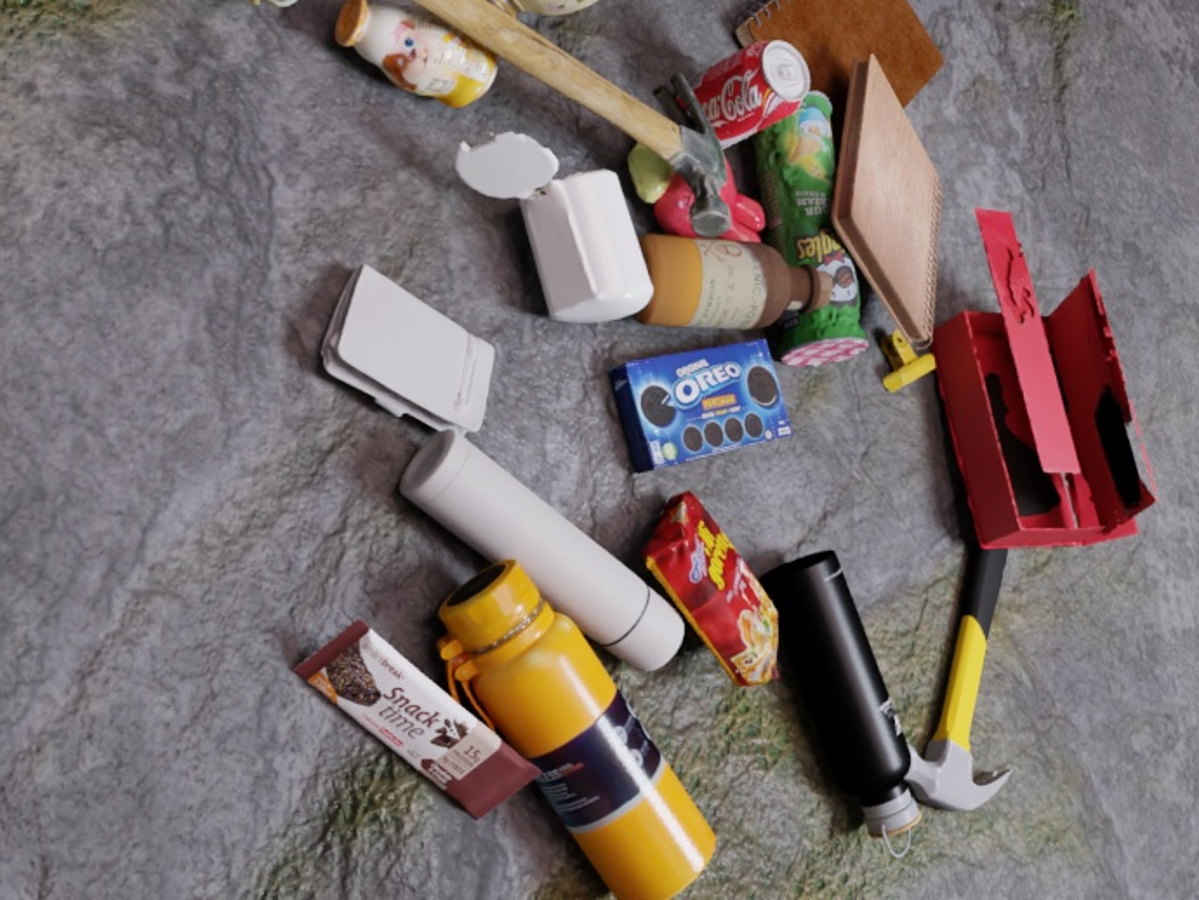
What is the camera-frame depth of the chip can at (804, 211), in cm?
131.7
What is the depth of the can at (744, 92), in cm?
128.5
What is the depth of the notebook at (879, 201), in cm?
138.1
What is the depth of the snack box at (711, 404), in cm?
121.6
